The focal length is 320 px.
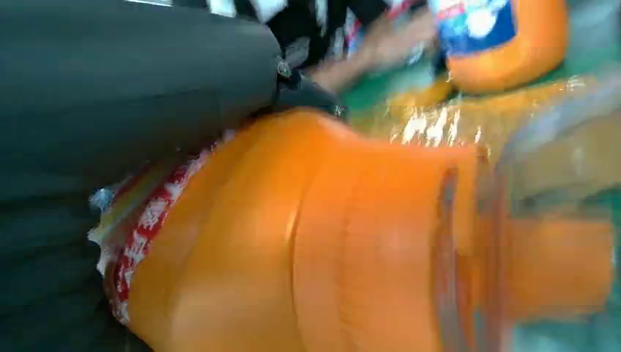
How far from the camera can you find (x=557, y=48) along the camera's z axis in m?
0.163

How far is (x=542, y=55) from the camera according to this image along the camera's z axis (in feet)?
0.534
